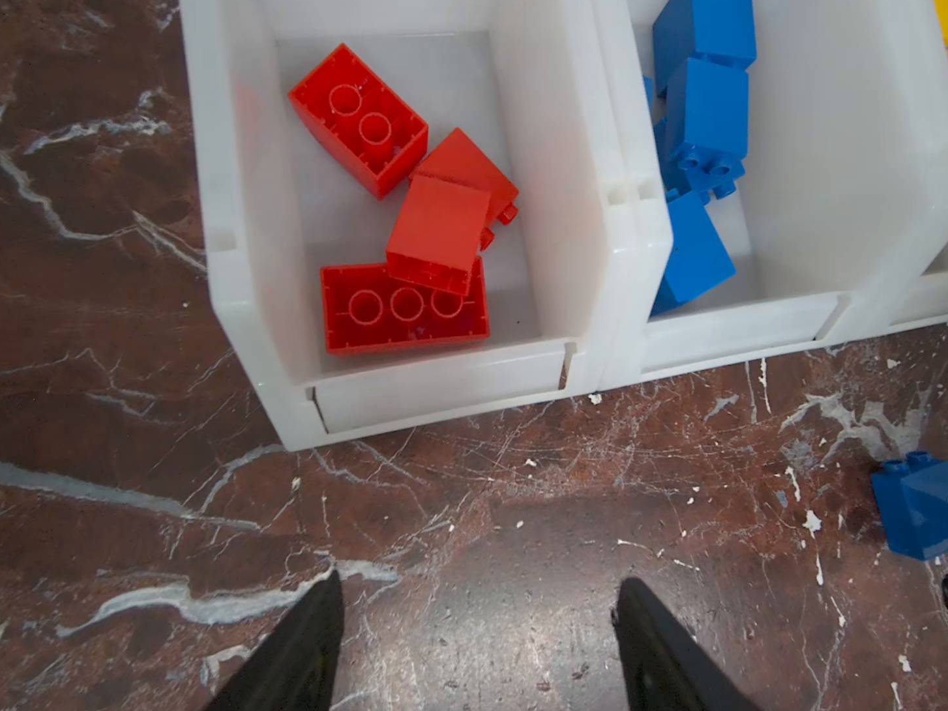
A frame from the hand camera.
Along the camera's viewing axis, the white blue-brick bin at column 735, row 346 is 18.2 cm out.
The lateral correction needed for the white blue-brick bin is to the right.
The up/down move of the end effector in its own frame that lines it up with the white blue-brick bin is 0.8 cm up.
